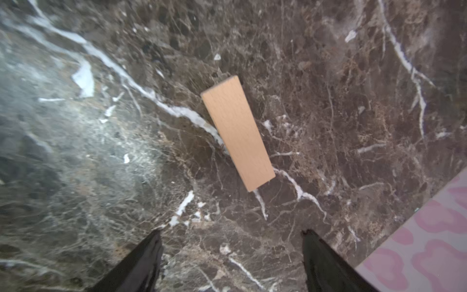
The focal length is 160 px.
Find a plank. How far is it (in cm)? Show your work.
Position in the image: (224, 98)
Endpoints: (218, 84), (266, 182)
Size in the image = √((266 − 218)² + (182 − 84)²) = 109 px
Real size ≈ 8.8 cm
Depth = focal length × real size ÷ size in the image = 160 × 8.8 ÷ 109 = 12.9 cm
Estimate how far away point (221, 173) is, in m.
0.152
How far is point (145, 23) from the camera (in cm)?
10.5
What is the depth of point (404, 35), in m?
0.155
